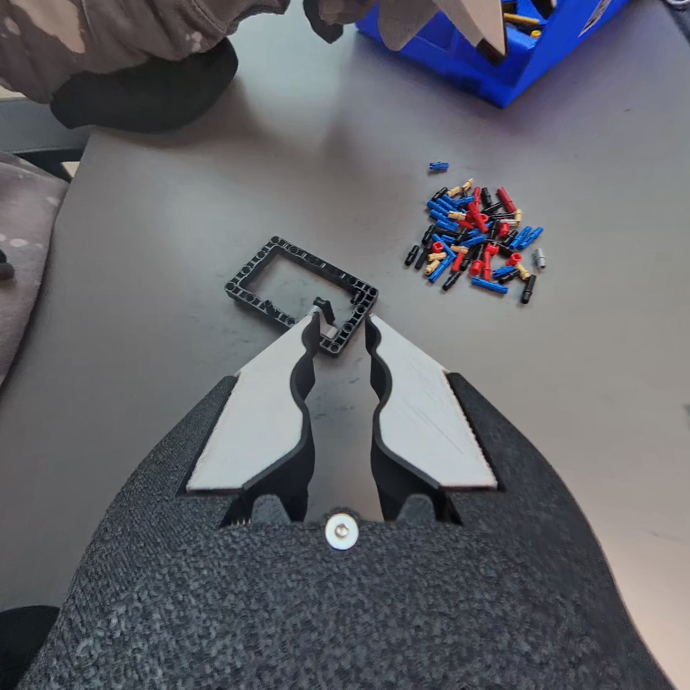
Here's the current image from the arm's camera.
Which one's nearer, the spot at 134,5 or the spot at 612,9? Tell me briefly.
The spot at 134,5.
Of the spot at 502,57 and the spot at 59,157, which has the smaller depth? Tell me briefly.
The spot at 502,57 is nearer.
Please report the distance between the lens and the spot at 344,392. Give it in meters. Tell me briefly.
That's 0.178 m.
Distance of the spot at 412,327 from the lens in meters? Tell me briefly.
Its depth is about 0.193 m.
